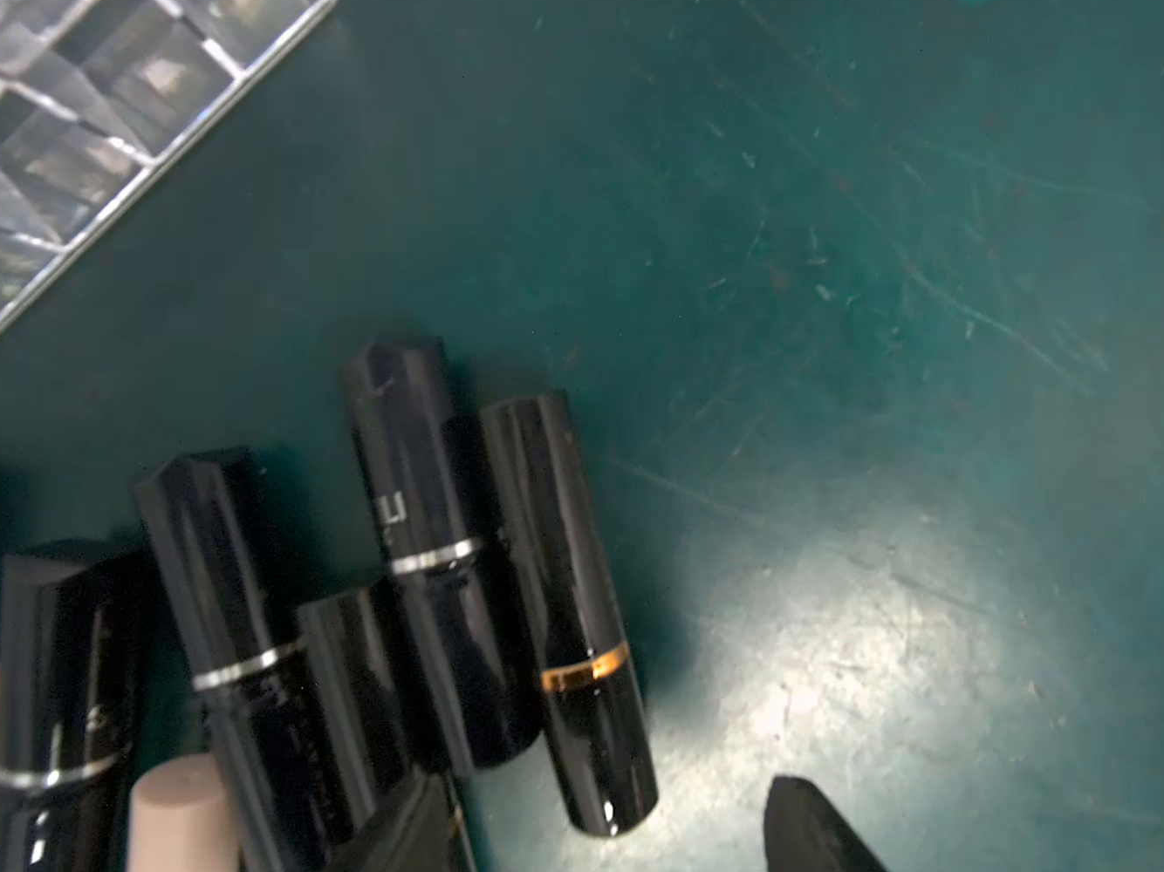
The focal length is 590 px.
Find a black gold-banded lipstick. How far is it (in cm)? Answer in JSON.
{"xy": [584, 661], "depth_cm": 10.8}
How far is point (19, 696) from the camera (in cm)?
11.0
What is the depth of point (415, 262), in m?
0.119
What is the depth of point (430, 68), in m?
0.115
